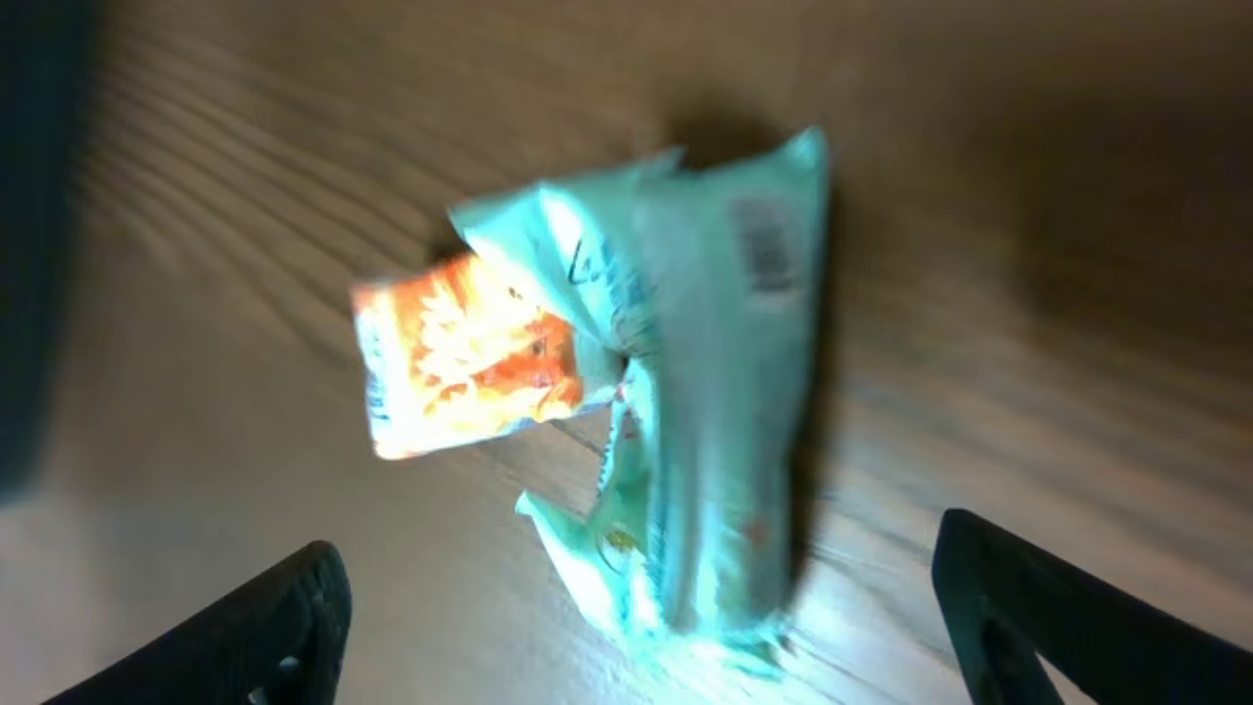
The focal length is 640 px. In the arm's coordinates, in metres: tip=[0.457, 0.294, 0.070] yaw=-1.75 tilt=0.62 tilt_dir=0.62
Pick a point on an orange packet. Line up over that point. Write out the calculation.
Orange packet: pixel (484, 369)
Where the gripper would land: (691, 532)
Offset right in the image ≈ -0.055 m
Offset up in the image ≈ 0.030 m
Image right, in the arm's axes = (cos(yaw), sin(yaw)) = (cos(-1.75), sin(-1.75)) = (-0.178, -0.984)
Image up, in the arm's axes = (-sin(yaw), cos(yaw)) = (0.984, -0.178)
Move = offset right * image right + offset up * image up = -0.055 * (-0.178, -0.984) + 0.030 * (0.984, -0.178) = (0.039, 0.049) m
New position = tip + move = (0.457, 0.294) + (0.039, 0.049) = (0.496, 0.343) m
Length of the move = sqrt(0.039^2 + 0.049^2) = 0.063 m
Lined up before moving (within 0.02 m)? 0.063 >= 0.02, so no
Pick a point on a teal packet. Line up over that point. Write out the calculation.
Teal packet: pixel (672, 257)
Where the gripper would land: (691, 532)
Offset right in the image ≈ -0.005 m
Offset up in the image ≈ 0.053 m
Image right, in the arm's axes = (cos(yaw), sin(yaw)) = (cos(-1.75), sin(-1.75)) = (-0.178, -0.984)
Image up, in the arm's axes = (-sin(yaw), cos(yaw)) = (0.984, -0.178)
Move = offset right * image right + offset up * image up = -0.005 * (-0.178, -0.984) + 0.053 * (0.984, -0.178) = (0.053, -0.005) m
New position = tip + move = (0.457, 0.294) + (0.053, -0.005) = (0.510, 0.289) m
Length of the move = sqrt(0.053^2 + (-0.005)^2) = 0.053 m
Lined up before moving (within 0.02 m)? 0.053 >= 0.02, so no
